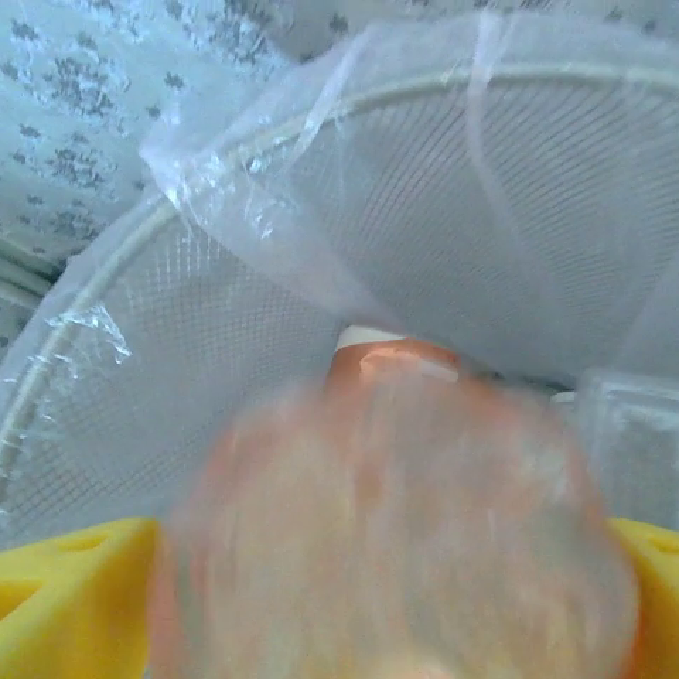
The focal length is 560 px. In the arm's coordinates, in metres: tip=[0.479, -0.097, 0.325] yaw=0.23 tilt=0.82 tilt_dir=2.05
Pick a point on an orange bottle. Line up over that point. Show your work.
Orange bottle: pixel (393, 522)
Going straight down, the gripper lands at: (373, 549)
Error right in the image ≈ 0.009 m
Error up in the image ≈ 0.003 m
Image right, in the arm's axes = (cos(yaw), sin(yaw)) = (cos(0.23), sin(0.23)) = (0.974, 0.228)
Image up, in the arm's axes = (-sin(yaw), cos(yaw)) = (-0.228, 0.974)
Move = error right * image right + error up * image up = 0.009 * (0.974, 0.228) + 0.003 * (-0.228, 0.974) = (0.008, 0.005) m
Goal = tip + move = (0.479, -0.097) + (0.008, 0.005) = (0.487, -0.092) m
Distance to move = sqrt(0.008^2 + 0.005^2) = 0.009 m
Lined up before the move (within 0.02 m)? 0.009 < 0.02, so yes
